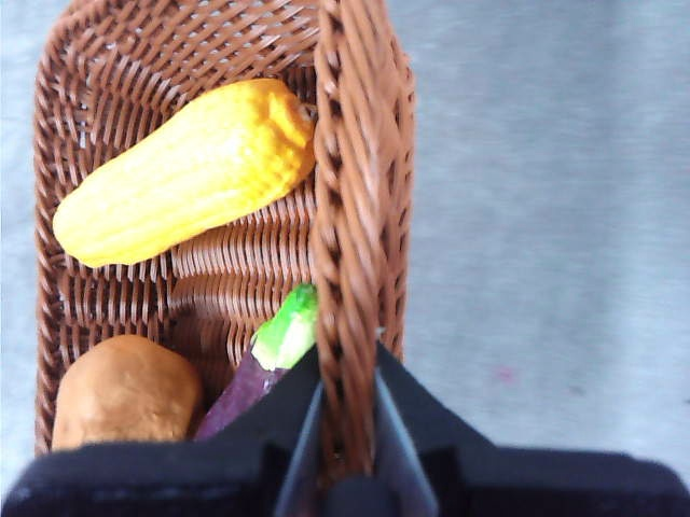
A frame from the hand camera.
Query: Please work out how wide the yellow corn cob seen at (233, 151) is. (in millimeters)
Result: 40 millimeters
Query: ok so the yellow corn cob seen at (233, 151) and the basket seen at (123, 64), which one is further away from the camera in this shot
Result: the basket
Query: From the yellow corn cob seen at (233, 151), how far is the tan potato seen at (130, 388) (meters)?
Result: 0.098 meters
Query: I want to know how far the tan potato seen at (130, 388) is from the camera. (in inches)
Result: 7.2 inches
